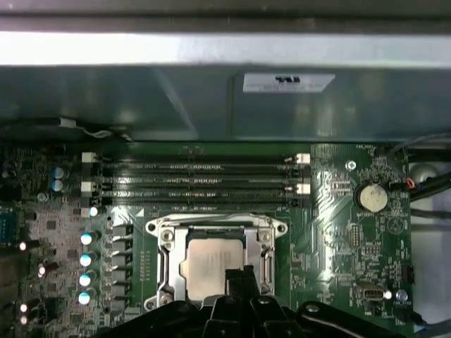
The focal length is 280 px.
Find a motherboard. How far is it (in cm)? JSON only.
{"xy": [96, 215], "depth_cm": 20.4}
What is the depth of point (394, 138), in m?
0.195
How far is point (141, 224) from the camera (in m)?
0.204
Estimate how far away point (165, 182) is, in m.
0.204
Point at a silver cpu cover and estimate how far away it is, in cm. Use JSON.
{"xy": [201, 246], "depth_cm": 19.5}
